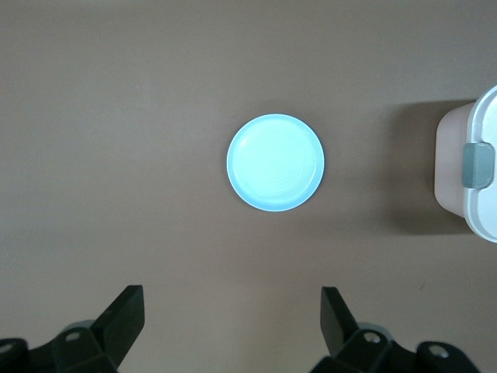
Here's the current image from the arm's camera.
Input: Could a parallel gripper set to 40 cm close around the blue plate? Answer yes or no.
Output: Yes.
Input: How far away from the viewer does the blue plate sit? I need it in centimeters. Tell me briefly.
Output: Around 58.8 cm.
